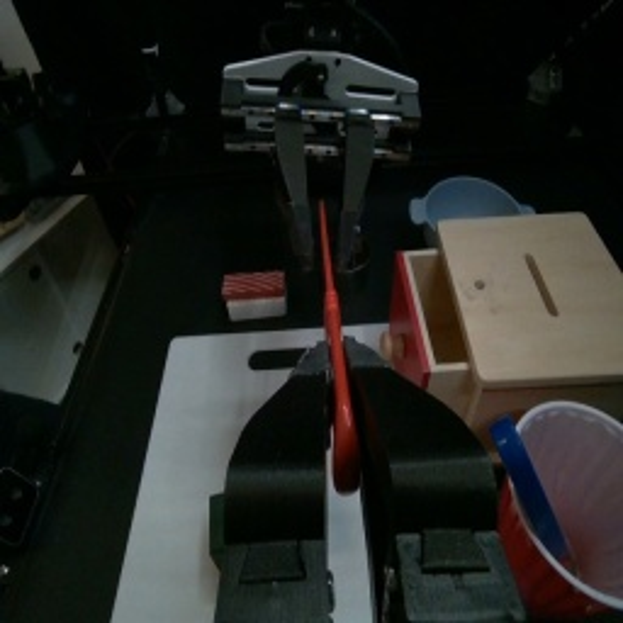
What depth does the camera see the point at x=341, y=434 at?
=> 9.9 centimetres
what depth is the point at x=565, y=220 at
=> 35.2 centimetres
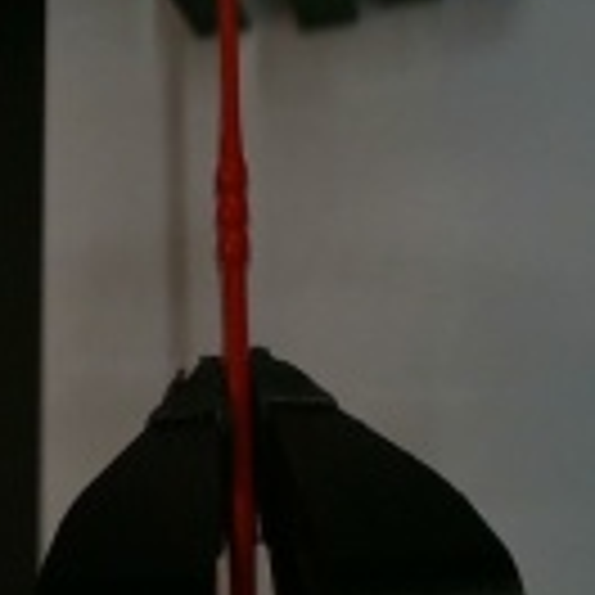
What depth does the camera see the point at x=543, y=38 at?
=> 22.4 centimetres
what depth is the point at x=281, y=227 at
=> 25.0 centimetres
